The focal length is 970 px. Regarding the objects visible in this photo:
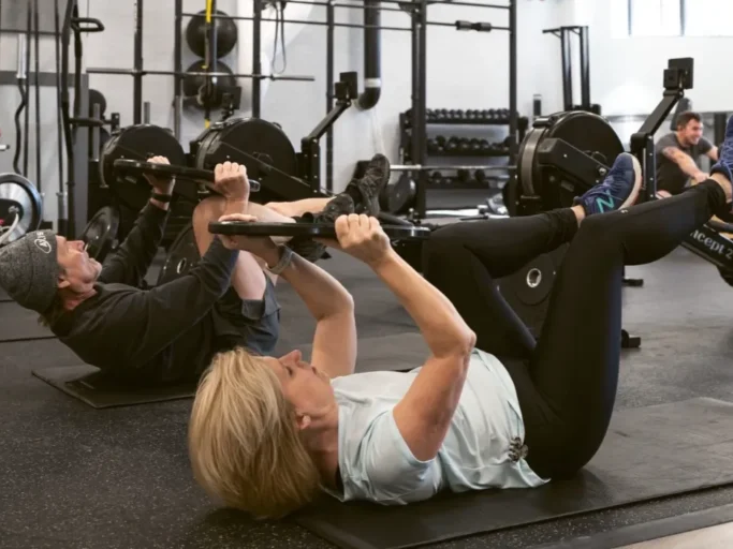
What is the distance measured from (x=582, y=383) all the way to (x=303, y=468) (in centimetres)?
56

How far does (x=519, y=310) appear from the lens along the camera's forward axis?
147 inches

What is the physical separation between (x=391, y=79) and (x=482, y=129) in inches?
43.2

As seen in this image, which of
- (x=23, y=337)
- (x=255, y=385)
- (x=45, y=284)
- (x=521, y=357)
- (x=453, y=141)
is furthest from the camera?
(x=453, y=141)

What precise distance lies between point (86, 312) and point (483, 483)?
1238 millimetres

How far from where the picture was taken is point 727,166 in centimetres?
234

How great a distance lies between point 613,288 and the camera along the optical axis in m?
1.89

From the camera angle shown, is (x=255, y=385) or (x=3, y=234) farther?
(x=3, y=234)

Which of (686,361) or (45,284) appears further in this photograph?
(686,361)

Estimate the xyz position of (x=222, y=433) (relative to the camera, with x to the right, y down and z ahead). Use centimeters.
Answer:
(-24, 27, 165)

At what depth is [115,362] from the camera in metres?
2.75

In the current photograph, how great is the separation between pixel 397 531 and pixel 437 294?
0.45m

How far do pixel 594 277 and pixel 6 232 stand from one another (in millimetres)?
5293

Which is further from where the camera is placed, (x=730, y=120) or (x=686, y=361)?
(x=686, y=361)

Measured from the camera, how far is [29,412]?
2.85 metres

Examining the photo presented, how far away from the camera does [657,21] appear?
401 inches

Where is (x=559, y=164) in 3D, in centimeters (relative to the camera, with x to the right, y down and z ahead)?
(76, -43, 378)

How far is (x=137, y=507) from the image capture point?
6.46ft

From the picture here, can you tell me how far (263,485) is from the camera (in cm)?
172

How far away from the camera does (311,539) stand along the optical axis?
1.75 m

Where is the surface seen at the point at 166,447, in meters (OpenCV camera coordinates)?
(-0.50, 0.43, 2.44)

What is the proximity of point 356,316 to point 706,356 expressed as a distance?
69.4 inches

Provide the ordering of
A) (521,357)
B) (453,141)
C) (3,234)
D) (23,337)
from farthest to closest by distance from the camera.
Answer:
(453,141), (3,234), (23,337), (521,357)
